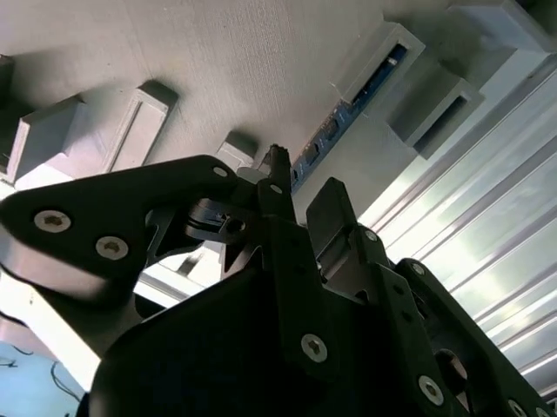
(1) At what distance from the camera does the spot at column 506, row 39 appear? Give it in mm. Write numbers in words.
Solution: One hundred thirty-eight millimetres
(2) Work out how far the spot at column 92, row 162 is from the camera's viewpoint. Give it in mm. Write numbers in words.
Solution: One hundred eighty-nine millimetres
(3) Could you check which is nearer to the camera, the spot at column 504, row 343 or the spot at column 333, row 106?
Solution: The spot at column 333, row 106
